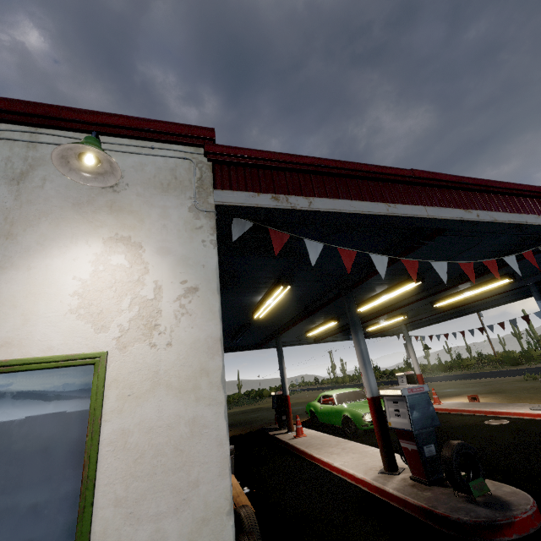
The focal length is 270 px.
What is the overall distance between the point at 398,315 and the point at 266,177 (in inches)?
453

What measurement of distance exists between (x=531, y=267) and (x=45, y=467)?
11358mm

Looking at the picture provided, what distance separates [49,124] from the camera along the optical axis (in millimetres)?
2703

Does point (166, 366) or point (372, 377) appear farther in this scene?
point (372, 377)

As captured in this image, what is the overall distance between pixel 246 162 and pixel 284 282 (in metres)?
3.29

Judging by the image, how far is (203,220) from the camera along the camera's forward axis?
281 centimetres

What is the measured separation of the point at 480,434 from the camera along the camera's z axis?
25.4ft

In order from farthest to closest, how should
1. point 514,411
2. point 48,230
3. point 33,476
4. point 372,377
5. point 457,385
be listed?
point 457,385 → point 514,411 → point 372,377 → point 48,230 → point 33,476

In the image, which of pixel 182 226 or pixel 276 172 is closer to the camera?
pixel 182 226

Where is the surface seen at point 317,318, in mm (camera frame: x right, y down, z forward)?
(1909, 1944, 11008)

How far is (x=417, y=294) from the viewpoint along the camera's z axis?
9305 mm

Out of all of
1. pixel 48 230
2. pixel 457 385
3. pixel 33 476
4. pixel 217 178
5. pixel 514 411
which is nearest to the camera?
pixel 33 476

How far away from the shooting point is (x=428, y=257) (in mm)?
6180

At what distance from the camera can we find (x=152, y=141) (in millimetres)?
3029

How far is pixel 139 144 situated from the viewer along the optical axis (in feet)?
9.75

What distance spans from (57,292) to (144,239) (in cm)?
79

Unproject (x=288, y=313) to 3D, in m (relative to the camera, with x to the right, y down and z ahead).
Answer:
(0.64, 1.50, 9.50)

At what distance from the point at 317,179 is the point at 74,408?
3390mm

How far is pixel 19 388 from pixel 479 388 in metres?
21.5

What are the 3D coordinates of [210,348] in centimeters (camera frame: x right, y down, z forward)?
(-51, 67, 232)

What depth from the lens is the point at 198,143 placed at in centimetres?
314

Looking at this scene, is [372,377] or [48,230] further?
[372,377]

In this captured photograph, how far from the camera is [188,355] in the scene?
7.39 ft
